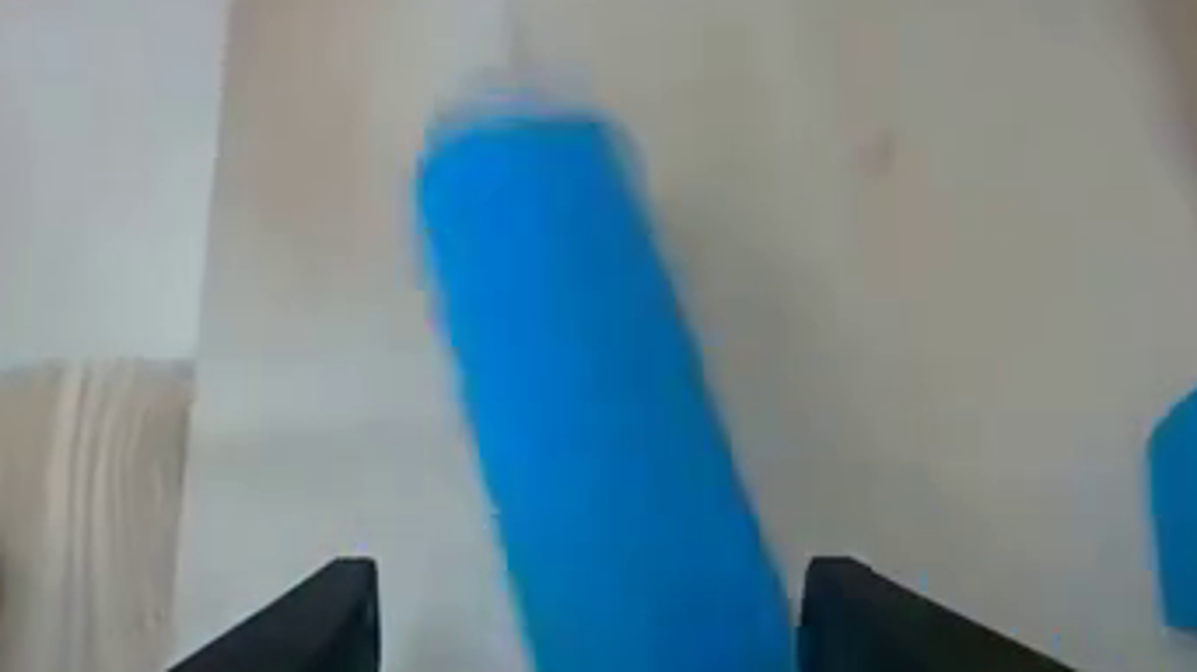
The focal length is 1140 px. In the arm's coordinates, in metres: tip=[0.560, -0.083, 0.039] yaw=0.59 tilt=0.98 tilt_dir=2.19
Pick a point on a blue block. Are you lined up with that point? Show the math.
Blue block: pixel (600, 530)
Spot straight below the gripper: (594, 632)
Error right in the picture ≈ 0.001 m
Error up in the picture ≈ 0.010 m
Picture right, in the arm's axes = (cos(yaw), sin(yaw)) = (cos(0.59), sin(0.59)) = (0.831, 0.556)
Picture up, in the arm's axes = (-sin(yaw), cos(yaw)) = (-0.556, 0.831)
Move = error right * picture right + error up * picture up = 0.001 * (0.831, 0.556) + 0.010 * (-0.556, 0.831) = (-0.005, 0.009) m
Target = tip + move = (0.560, -0.083) + (-0.005, 0.009) = (0.555, -0.074) m
Distance to move = sqrt((-0.005)^2 + 0.009^2) = 0.010 m
Lined up (within 0.02 m)? 0.010 < 0.02, so yes
